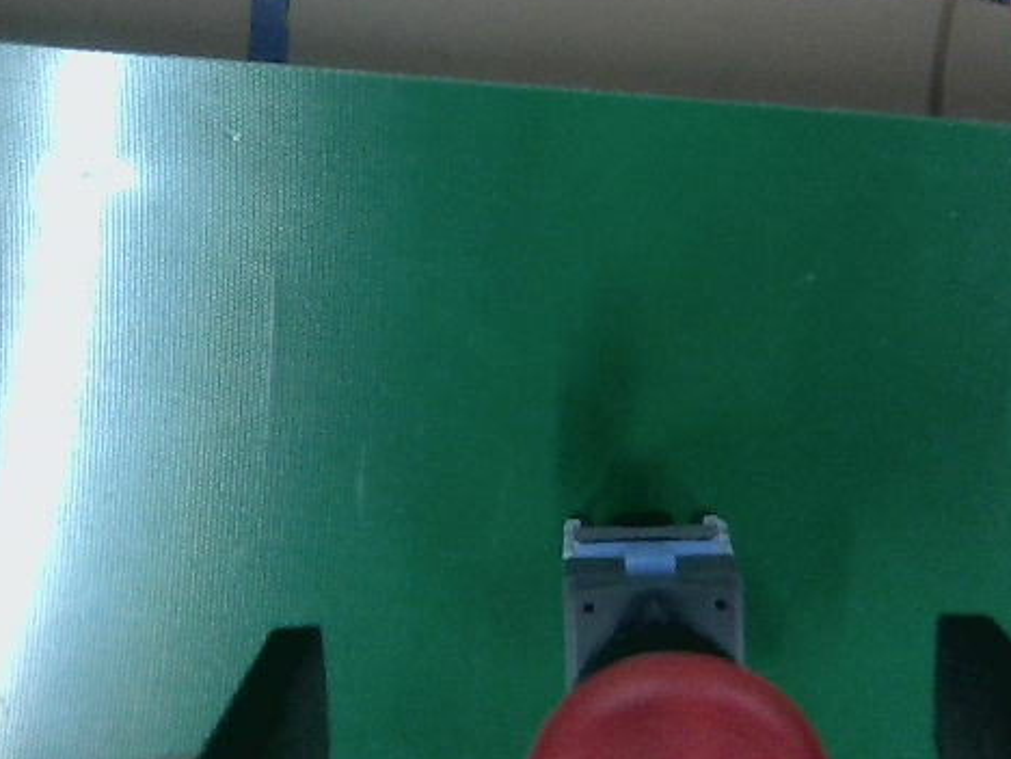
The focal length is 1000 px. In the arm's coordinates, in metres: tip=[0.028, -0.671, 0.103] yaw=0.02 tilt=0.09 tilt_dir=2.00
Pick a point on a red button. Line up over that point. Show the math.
Red button: pixel (662, 723)
Going straight down, the gripper lands at: (619, 600)
Gap right in the image ~ 0.006 m
Gap up in the image ~ -0.012 m
Image right, in the arm's axes = (cos(yaw), sin(yaw)) = (cos(0.02), sin(0.02)) = (1.000, 0.020)
Image up, in the arm's axes = (-sin(yaw), cos(yaw)) = (-0.020, 1.000)
Move = gap right * image right + gap up * image up = 0.006 * (1.000, 0.020) + (-0.012) * (-0.020, 1.000) = (0.006, -0.012) m
Target = tip + move = (0.028, -0.671) + (0.006, -0.012) = (0.034, -0.683) m
Distance to move = sqrt(0.006**2 + (-0.012)**2) = 0.013 m
Lined up already (within 0.02 m)? 0.013 < 0.02, so yes
